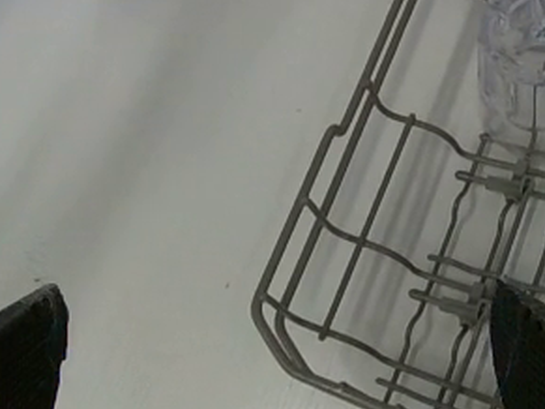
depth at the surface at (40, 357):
5.2 inches
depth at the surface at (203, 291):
20.0 inches
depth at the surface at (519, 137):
17.3 inches
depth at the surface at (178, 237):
20.9 inches
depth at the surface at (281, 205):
20.1 inches
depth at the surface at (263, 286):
15.0 inches
